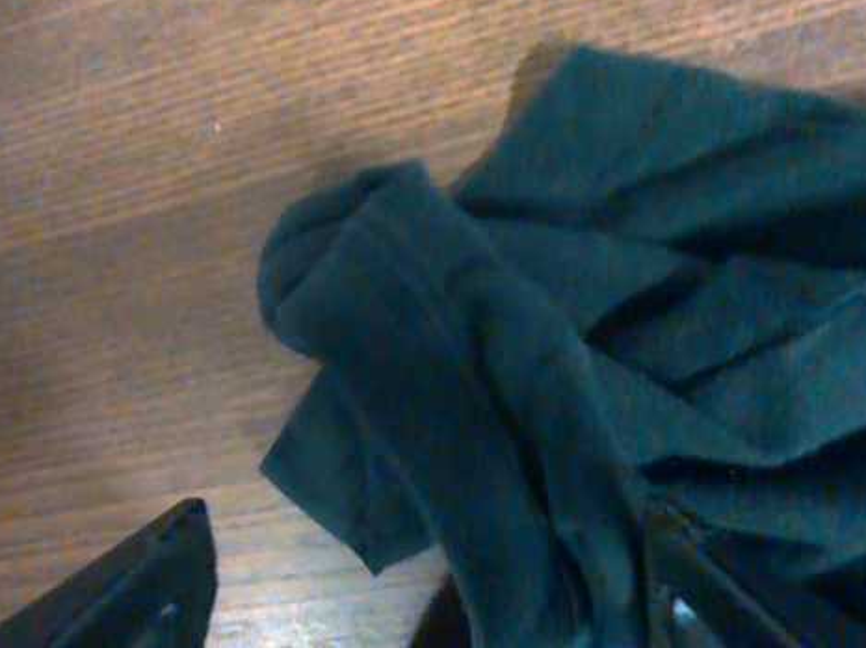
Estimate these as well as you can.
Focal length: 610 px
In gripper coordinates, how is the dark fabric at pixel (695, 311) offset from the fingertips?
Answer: 0.055 meters to the right / 0.019 meters up / 0.040 meters forward
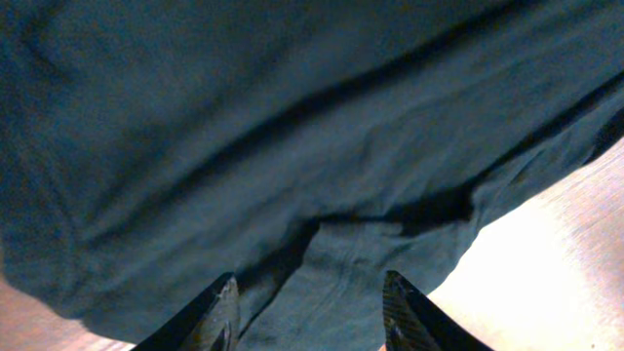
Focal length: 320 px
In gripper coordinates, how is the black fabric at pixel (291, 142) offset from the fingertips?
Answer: 0.010 meters to the left / 0.019 meters up / 0.076 meters forward
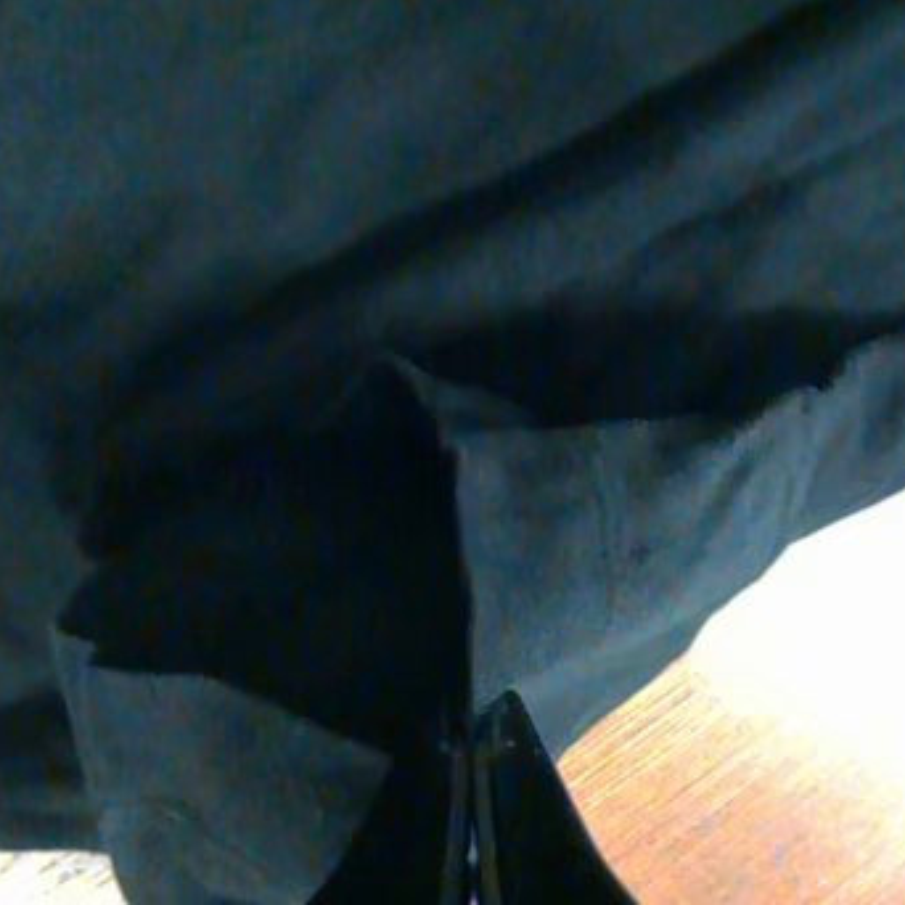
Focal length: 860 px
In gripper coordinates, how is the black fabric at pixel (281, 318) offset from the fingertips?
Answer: 0.037 meters to the left / 0.020 meters up / 0.083 meters forward
